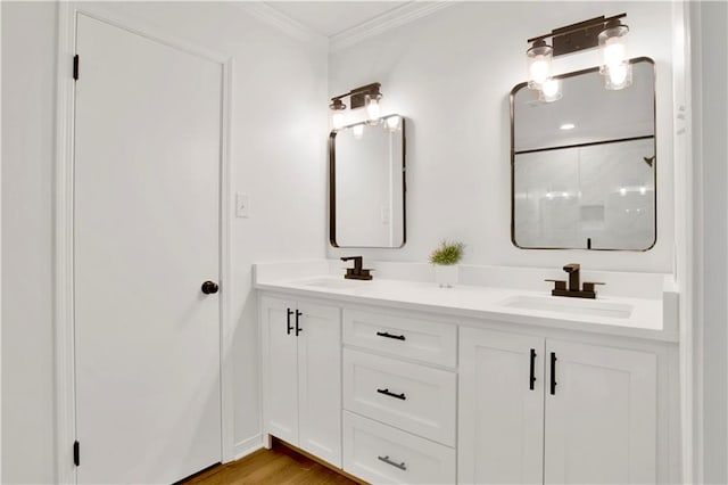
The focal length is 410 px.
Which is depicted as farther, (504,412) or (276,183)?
(276,183)

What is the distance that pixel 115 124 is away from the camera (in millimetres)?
1703

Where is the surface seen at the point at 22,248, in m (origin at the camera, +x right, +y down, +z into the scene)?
(-1.20, 0.02, 1.46)

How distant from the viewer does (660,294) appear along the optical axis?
1616 mm

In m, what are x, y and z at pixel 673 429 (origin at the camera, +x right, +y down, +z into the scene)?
(0.84, 0.51, 1.13)

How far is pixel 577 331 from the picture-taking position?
49.6 inches

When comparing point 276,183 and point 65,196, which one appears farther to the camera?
point 276,183

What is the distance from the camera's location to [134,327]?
1.77 meters

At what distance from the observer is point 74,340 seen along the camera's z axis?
62.9 inches

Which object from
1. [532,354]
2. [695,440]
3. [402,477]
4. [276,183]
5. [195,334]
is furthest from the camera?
[276,183]

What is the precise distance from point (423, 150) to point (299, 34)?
3.41ft

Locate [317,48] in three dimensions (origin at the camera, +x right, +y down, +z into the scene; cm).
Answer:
(-29, -122, 260)

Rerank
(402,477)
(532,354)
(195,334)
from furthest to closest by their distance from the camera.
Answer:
(195,334) → (402,477) → (532,354)

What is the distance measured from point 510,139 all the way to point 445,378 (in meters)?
1.16

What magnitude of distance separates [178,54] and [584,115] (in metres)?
1.84

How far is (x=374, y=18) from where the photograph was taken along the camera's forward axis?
2402 mm

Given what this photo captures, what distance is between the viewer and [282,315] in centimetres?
210

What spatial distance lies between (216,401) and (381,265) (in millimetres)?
1123

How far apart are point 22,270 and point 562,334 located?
184 cm

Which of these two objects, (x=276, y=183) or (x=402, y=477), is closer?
(x=402, y=477)

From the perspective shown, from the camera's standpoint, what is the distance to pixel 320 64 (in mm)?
2629

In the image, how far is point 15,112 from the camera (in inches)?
56.5

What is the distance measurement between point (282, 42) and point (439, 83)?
94 cm
